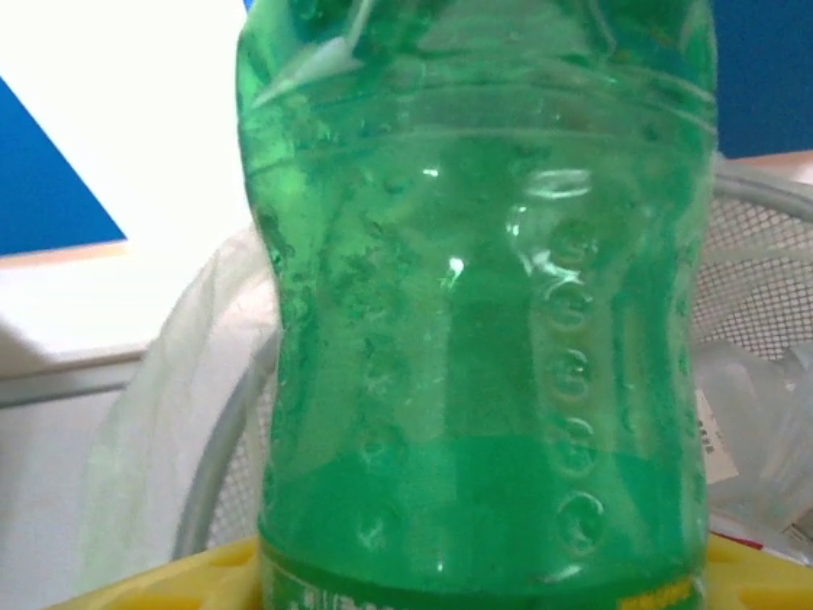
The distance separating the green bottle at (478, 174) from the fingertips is 62 millimeters.
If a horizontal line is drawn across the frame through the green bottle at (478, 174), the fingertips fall below it.
